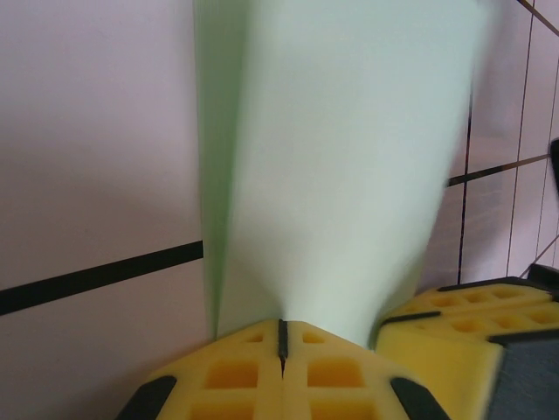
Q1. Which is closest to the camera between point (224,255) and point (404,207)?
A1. point (224,255)

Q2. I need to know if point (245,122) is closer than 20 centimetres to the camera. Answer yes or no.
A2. Yes

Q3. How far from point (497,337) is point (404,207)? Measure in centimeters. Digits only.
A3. 5.5

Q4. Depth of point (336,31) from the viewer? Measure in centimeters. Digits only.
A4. 9.8

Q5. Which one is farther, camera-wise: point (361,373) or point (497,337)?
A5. point (497,337)

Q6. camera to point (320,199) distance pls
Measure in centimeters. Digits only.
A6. 10.2

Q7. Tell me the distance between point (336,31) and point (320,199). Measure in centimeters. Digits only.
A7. 4.8

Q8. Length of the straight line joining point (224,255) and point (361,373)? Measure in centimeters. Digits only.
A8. 3.8

